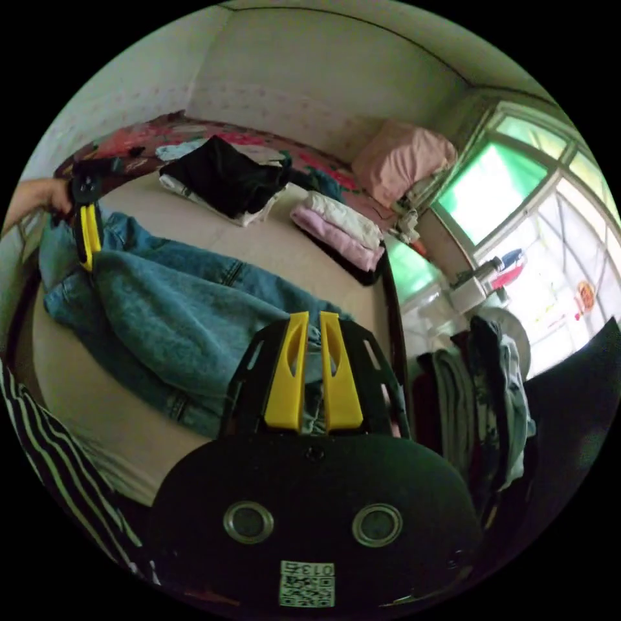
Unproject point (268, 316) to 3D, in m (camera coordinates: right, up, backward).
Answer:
(-0.073, -0.001, -0.296)

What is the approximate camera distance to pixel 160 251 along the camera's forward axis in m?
0.268

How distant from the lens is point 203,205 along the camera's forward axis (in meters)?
0.416

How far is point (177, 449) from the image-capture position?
0.181 meters

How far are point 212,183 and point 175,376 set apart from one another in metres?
0.507

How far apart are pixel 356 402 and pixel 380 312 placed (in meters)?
0.487

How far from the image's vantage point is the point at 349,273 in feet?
1.735

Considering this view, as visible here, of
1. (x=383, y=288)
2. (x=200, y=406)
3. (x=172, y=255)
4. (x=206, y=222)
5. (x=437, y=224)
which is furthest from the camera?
(x=437, y=224)

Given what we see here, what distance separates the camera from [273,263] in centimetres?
42.6

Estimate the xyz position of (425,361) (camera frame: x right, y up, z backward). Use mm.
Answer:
(250, -101, -350)

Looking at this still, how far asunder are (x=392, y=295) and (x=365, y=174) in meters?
1.558

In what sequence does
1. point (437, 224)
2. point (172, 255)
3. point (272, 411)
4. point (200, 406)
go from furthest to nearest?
point (437, 224)
point (172, 255)
point (200, 406)
point (272, 411)

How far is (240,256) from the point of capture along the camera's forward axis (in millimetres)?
395

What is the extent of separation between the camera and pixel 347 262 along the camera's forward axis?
531 millimetres

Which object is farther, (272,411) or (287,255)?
(287,255)

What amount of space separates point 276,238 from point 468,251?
137.1 cm

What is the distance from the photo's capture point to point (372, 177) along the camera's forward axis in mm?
1291

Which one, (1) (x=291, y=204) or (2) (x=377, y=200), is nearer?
(1) (x=291, y=204)

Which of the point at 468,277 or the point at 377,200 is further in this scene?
the point at 377,200

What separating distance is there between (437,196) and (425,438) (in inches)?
77.28

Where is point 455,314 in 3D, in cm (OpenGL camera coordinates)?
(65.7, 0.9, -68.8)

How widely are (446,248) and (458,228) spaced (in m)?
0.344

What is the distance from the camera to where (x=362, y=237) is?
563 mm
